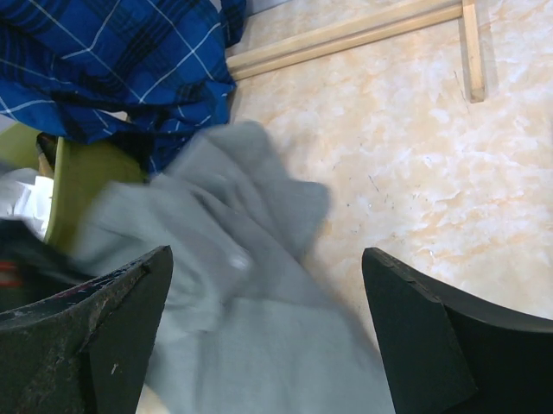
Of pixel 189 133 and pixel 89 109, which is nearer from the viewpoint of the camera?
pixel 89 109

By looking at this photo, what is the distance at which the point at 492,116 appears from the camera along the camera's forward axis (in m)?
0.365

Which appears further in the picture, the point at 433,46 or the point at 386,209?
the point at 433,46

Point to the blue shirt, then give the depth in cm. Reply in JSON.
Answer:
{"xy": [104, 60], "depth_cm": 46.4}

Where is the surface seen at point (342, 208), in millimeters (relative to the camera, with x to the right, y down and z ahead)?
(79, -2, 407)

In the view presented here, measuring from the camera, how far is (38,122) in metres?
0.386

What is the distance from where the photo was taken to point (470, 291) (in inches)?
12.47

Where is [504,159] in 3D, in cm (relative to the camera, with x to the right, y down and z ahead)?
(23.4, -5.2, 34.5)

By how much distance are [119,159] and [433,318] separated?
51.4cm

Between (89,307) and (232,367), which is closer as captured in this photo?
(89,307)

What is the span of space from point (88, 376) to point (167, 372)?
0.284m

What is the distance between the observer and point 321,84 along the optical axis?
491 mm

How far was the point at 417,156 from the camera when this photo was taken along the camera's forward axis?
38.7 centimetres

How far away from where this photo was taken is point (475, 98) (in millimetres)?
378

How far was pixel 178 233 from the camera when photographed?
0.333 meters

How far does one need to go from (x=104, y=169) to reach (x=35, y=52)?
0.558ft

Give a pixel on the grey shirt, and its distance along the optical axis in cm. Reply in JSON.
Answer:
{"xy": [242, 293], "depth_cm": 35.3}

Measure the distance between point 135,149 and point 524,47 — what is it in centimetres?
55.5

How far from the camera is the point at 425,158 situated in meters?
0.383
